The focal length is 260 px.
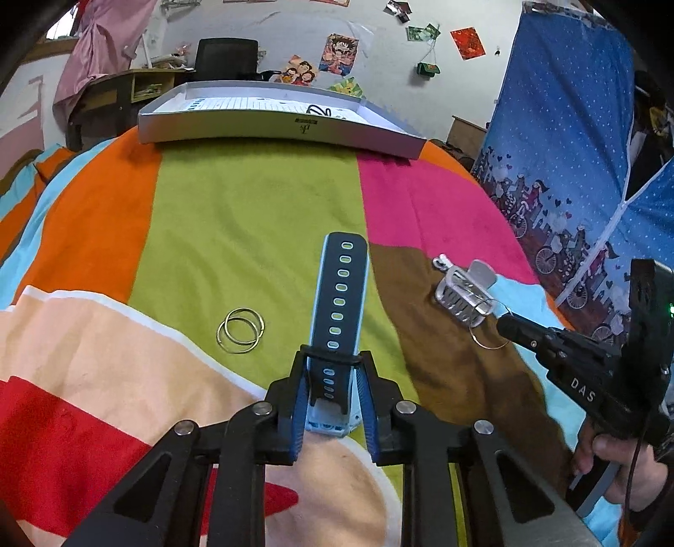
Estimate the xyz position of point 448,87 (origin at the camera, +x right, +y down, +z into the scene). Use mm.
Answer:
(1038, -1832, 1590)

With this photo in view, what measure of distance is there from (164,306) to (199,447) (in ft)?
0.431

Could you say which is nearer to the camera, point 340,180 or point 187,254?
point 187,254

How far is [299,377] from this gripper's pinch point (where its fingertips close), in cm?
3.9

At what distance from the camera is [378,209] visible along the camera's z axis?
0.847ft

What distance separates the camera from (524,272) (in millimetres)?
325

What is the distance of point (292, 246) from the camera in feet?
0.738

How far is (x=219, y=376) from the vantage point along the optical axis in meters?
0.149

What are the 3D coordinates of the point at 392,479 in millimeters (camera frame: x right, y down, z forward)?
(35, 109, 120)

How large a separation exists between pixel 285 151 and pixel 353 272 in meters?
0.202

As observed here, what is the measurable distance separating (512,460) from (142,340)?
0.190 metres

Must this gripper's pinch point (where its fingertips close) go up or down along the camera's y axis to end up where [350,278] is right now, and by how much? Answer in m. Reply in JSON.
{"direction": "up", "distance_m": 0.040}

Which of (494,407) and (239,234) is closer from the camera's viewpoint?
(494,407)

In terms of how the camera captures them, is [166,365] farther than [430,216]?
No

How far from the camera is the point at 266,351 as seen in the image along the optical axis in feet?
0.574

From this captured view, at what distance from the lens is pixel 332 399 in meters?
0.110

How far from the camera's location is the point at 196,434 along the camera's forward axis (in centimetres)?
6.3

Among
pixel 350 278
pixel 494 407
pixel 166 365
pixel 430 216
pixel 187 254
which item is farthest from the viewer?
pixel 430 216

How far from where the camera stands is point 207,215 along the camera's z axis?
209 mm

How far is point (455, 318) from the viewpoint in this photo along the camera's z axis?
0.737ft

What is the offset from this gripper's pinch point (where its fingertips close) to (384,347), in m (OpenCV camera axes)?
(0.041, 0.009, 0.068)

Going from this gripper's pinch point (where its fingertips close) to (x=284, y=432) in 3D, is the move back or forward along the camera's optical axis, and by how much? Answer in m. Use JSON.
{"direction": "back", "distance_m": 0.061}

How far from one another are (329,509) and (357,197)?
264mm

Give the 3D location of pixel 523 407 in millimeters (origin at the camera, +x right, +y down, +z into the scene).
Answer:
(163, 99, 160)

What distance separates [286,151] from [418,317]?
0.211m

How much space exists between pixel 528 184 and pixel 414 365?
998 millimetres

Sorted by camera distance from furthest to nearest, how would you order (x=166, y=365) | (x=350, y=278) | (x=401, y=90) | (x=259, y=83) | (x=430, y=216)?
(x=401, y=90) → (x=259, y=83) → (x=430, y=216) → (x=166, y=365) → (x=350, y=278)
